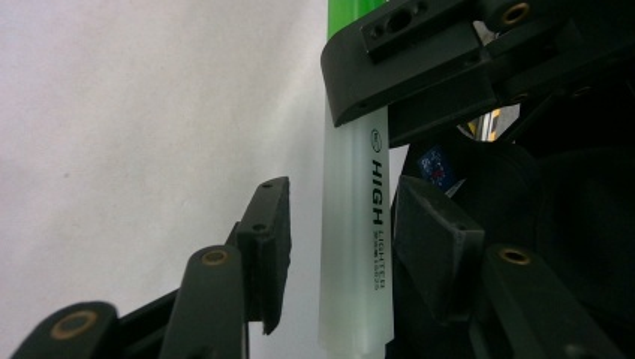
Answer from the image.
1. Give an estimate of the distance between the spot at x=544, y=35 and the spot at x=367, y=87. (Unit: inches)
2.0 inches
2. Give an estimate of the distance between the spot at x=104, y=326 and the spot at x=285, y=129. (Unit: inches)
4.6 inches
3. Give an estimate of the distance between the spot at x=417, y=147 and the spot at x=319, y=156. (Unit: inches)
3.1 inches
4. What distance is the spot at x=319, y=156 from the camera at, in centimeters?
17.3 centimeters
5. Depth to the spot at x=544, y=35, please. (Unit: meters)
0.079 meters
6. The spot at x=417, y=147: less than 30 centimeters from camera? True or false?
True
